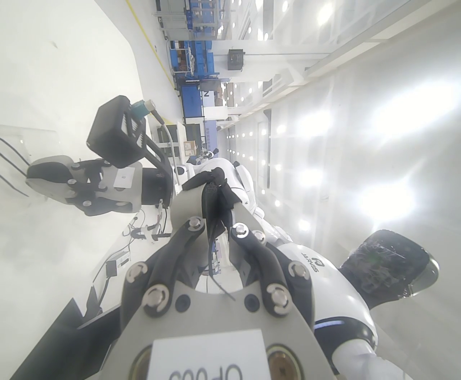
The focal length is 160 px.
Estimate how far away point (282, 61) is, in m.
4.764
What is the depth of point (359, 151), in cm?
361.0
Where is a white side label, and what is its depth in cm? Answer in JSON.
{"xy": [236, 355], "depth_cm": 4.9}
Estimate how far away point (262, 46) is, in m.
4.607
